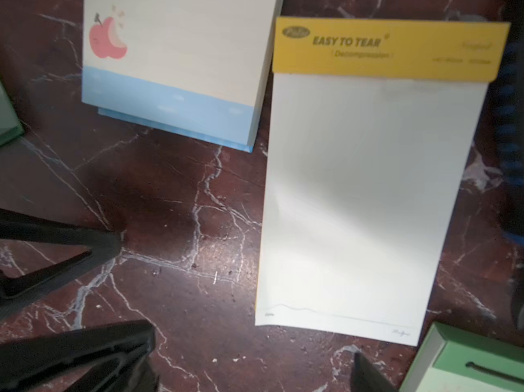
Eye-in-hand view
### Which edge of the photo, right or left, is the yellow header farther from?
Left.

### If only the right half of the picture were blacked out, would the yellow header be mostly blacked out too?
Yes.

